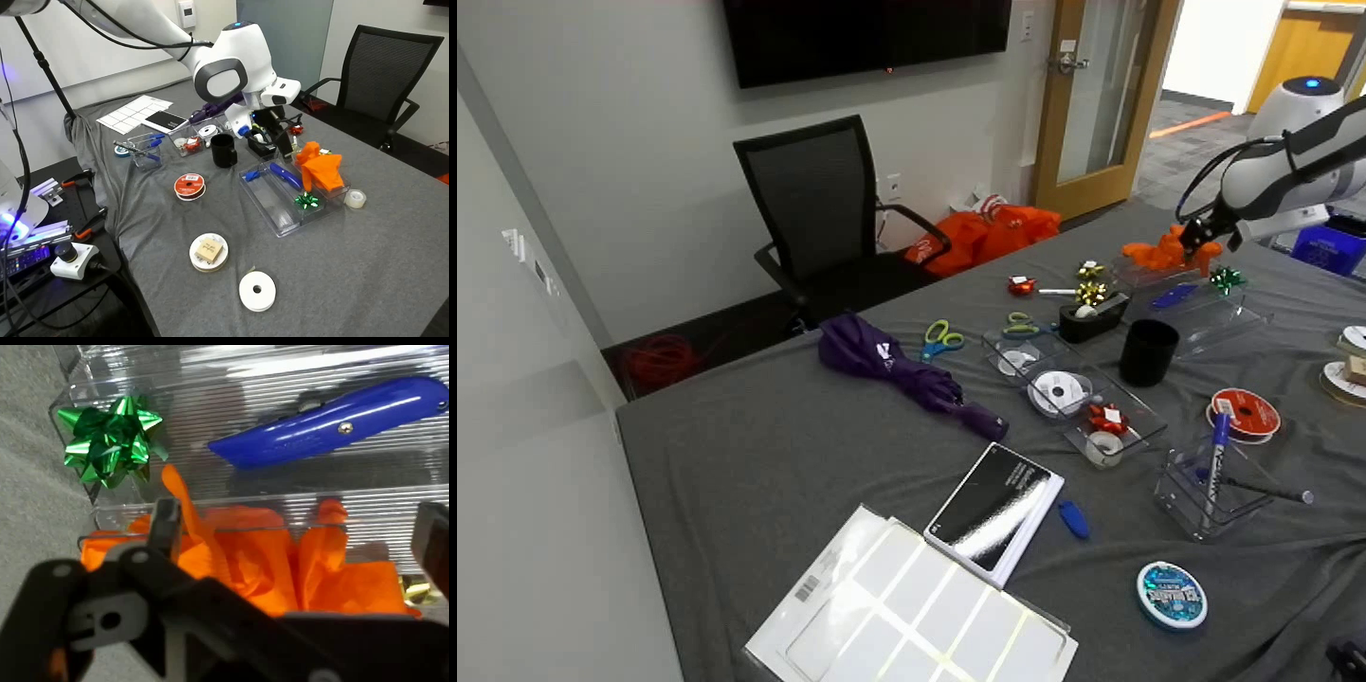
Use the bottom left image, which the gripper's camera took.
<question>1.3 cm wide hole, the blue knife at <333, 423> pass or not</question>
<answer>No.</answer>
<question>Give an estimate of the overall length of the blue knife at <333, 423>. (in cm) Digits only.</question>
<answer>13.0</answer>
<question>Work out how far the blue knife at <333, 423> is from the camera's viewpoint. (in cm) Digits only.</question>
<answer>24.8</answer>
